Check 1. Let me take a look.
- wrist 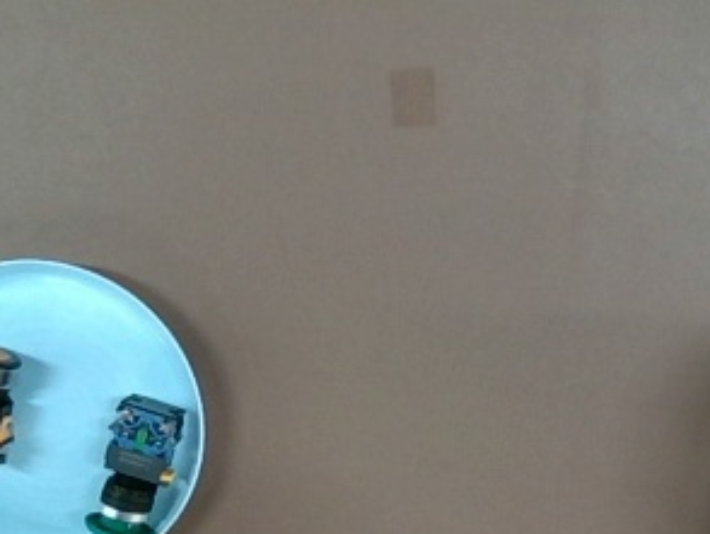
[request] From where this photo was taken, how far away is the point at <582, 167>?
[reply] 20.5 in
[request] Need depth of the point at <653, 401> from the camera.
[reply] 20.7 in
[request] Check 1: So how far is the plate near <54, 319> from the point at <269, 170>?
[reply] 5.9 in
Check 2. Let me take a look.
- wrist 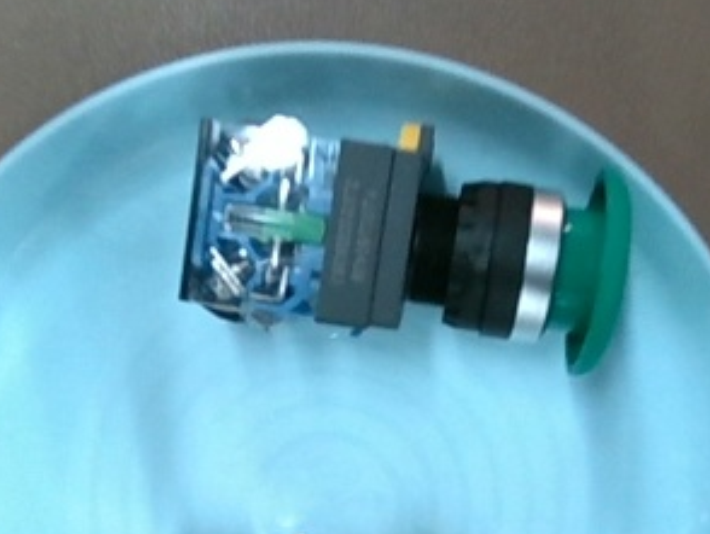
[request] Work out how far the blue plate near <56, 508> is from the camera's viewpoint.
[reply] 7.9 in
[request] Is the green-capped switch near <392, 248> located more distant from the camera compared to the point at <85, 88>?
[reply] No
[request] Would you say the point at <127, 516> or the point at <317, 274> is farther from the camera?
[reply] The point at <127, 516>
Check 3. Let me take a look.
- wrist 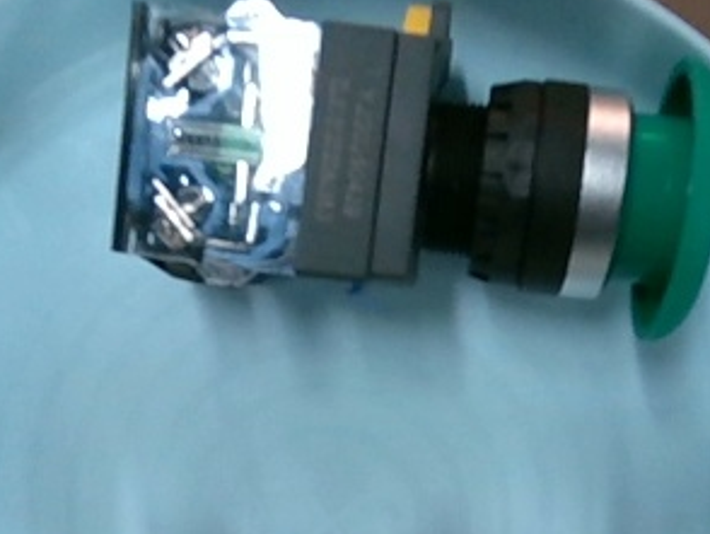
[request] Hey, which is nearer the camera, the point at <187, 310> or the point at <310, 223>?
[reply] The point at <310, 223>
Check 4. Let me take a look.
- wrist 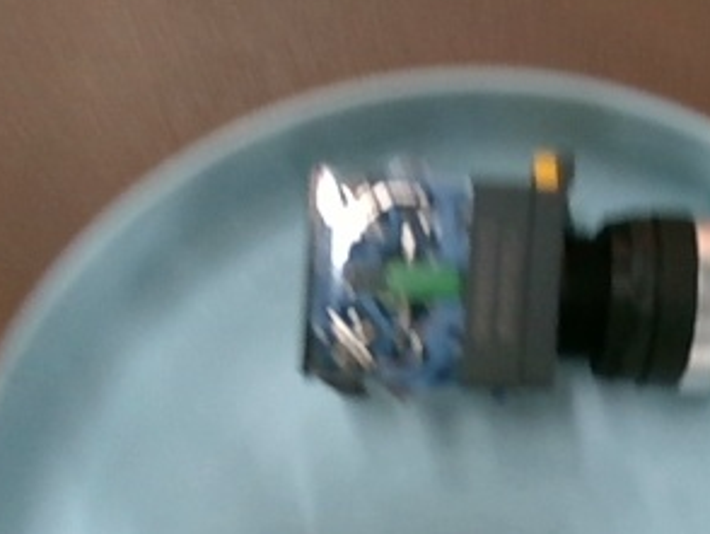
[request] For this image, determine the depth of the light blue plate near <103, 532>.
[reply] 6.9 in
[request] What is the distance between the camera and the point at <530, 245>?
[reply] 5.7 in
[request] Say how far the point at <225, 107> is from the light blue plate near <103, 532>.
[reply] 3.3 in
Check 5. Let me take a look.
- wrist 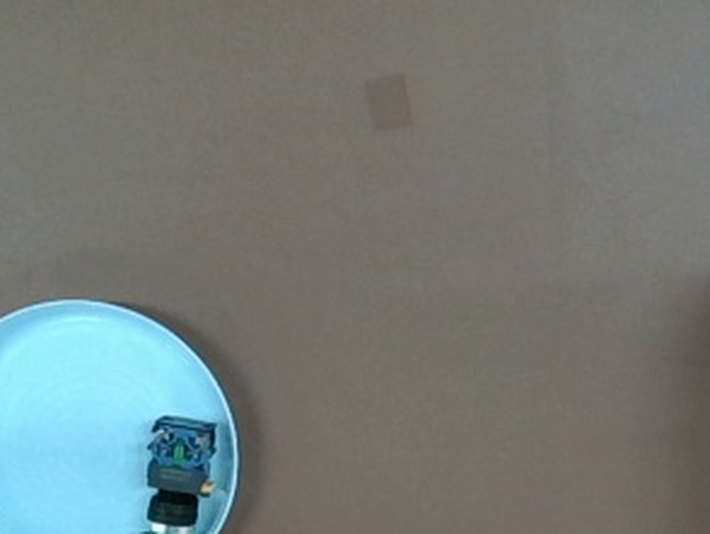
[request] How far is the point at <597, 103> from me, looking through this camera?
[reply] 22.0 in
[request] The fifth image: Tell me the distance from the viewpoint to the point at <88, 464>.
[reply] 22.6 in
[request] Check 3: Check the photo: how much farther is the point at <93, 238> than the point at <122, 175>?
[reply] 1.1 in
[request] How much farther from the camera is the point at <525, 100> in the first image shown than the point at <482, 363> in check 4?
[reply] 14.9 in
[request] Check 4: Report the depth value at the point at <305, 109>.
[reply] 6.3 in
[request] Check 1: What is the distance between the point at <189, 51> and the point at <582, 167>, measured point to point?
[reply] 8.8 in
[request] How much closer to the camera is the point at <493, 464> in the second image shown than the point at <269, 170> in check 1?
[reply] 13.1 in
